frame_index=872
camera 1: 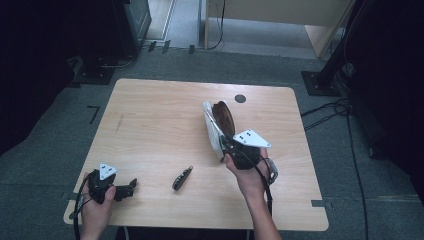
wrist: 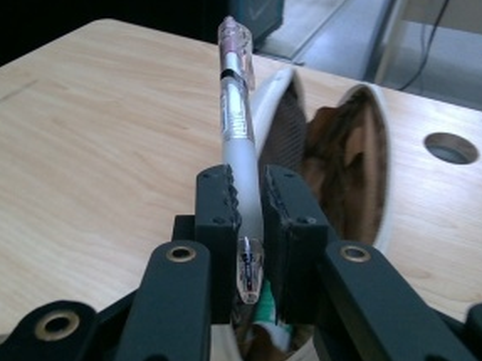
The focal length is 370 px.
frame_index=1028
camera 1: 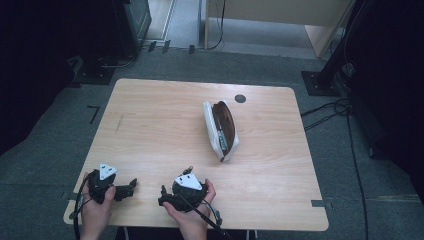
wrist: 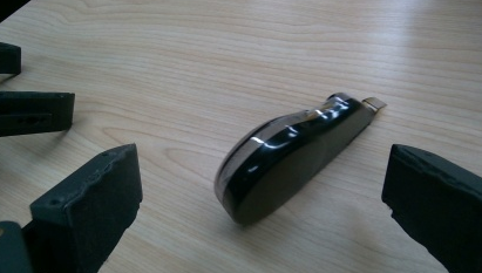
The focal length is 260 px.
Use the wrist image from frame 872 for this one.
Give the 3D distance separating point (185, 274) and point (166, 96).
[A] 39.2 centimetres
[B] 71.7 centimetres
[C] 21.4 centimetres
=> A
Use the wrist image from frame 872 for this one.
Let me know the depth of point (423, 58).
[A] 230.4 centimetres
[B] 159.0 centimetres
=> B
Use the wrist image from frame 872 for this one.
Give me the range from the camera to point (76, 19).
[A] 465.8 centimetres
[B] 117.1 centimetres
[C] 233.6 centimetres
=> B
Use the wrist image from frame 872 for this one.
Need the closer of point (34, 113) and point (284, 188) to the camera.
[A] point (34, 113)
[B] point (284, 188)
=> B
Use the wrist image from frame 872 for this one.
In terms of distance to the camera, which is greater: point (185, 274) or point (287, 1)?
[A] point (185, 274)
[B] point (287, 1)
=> B
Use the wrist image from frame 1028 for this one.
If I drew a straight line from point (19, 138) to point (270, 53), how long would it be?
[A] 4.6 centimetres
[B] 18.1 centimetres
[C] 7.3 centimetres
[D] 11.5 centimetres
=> B
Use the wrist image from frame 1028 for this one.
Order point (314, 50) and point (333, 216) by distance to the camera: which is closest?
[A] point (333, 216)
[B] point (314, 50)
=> A
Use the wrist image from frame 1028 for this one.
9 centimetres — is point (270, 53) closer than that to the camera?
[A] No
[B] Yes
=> A
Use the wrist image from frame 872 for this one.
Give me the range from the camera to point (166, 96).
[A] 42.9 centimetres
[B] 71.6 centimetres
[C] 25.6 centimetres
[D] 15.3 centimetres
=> A
